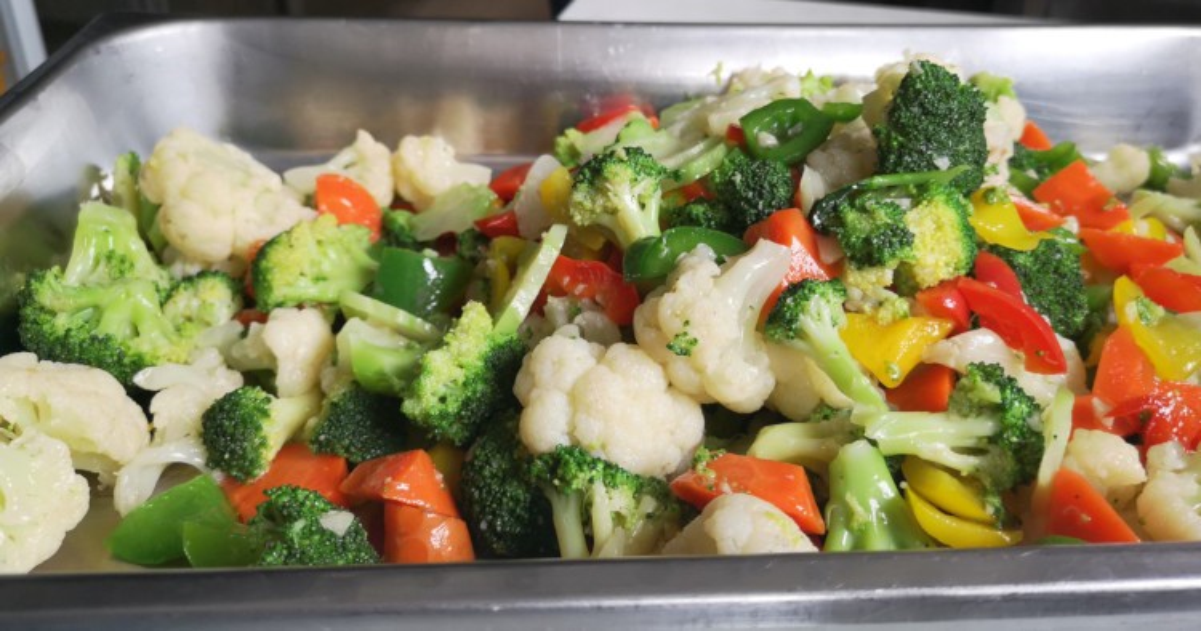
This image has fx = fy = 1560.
Which object has the greater depth, the broccoli floret seen at (101, 301) or the broccoli stem seen at (867, 505)? Format: JSON Answer: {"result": "broccoli floret"}
What's your best estimate of how long the cauliflower floret seen at (606, 405) is? I need it in mm. A rough figure will do. Format: JSON Answer: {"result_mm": 51}
Grasp planning: width of the broccoli floret seen at (101, 301)? I need it in mm. A rough figure will do. Format: JSON Answer: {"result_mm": 47}
how far between the yellow bell pepper slice seen at (892, 343) and the cauliflower floret seen at (606, 405)
I need it in mm. A rough figure will do. Format: JSON Answer: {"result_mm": 80}
